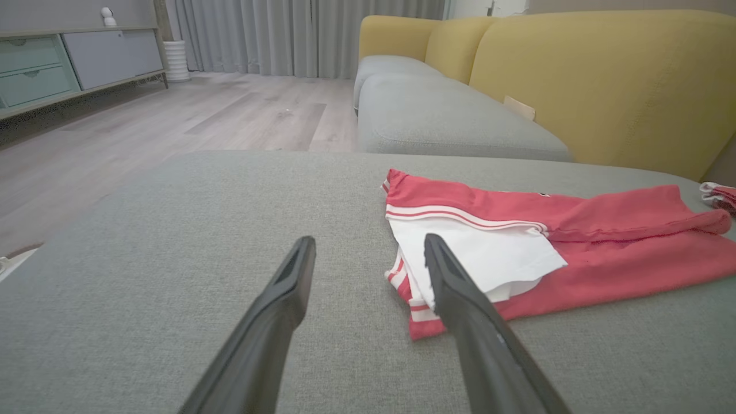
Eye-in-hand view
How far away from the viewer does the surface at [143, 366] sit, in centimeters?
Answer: The depth is 17.9 centimeters.
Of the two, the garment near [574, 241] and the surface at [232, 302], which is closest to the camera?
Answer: the surface at [232, 302]
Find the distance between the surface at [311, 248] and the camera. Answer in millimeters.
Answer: Looks like 99 millimeters.
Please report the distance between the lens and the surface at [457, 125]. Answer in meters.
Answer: Around 0.744 meters.
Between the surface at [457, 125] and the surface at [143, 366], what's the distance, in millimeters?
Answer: I get 768 millimeters.
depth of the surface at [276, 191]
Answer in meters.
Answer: 0.350 meters.
